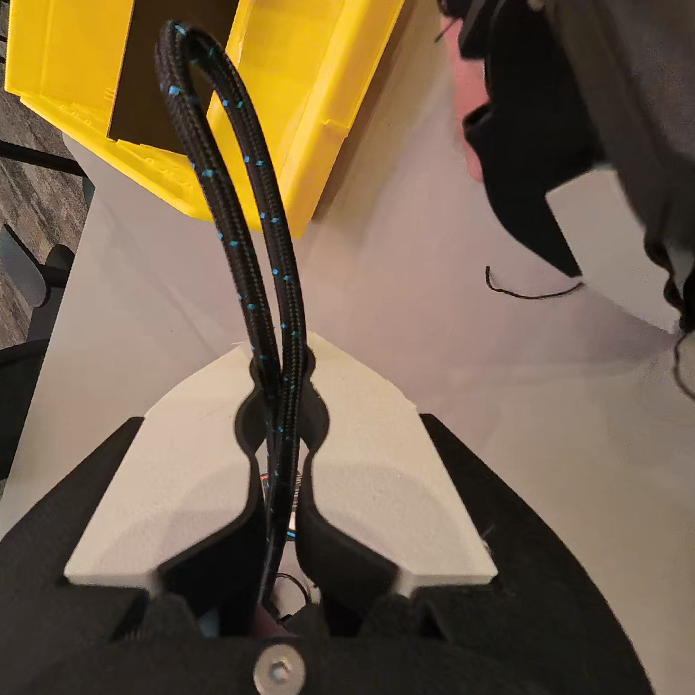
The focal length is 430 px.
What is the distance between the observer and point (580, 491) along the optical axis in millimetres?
226

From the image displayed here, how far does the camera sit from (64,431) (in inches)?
26.22

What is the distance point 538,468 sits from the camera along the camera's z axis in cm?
23.5

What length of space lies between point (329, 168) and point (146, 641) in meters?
0.261

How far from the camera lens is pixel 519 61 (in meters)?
0.114

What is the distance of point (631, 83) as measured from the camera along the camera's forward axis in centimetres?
5.5

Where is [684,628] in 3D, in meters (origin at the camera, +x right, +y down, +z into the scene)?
(0.146, 0.127, 0.207)

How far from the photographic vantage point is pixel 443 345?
259 millimetres

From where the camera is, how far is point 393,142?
270 mm

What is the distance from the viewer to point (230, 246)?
90 millimetres

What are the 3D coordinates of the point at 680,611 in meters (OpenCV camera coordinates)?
(0.145, 0.120, 0.207)

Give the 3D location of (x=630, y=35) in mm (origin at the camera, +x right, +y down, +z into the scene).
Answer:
(30, -34, 55)

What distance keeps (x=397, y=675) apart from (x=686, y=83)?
70 mm

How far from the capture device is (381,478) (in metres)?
0.079
